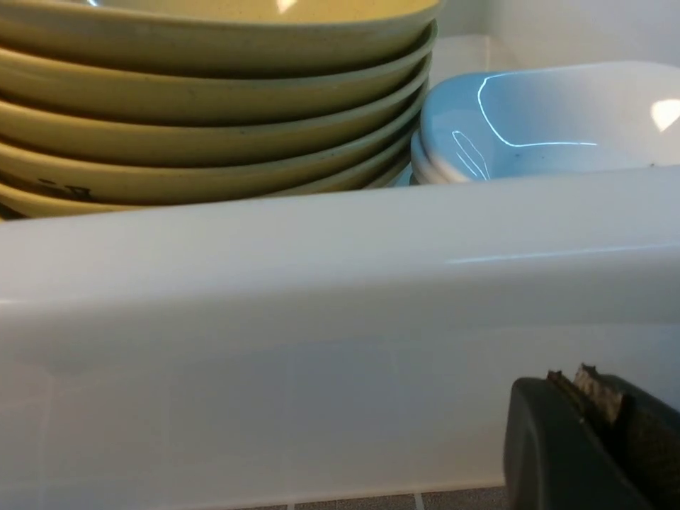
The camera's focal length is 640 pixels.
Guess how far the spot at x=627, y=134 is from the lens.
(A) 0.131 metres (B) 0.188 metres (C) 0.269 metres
C
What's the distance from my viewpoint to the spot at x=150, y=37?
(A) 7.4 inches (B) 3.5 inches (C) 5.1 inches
A
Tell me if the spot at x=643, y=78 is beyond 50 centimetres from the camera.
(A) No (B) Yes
A
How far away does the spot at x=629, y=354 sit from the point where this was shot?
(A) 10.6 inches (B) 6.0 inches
B
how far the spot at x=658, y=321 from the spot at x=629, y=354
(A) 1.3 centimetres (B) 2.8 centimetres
A
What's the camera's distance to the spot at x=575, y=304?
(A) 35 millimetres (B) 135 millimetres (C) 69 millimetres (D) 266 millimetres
B
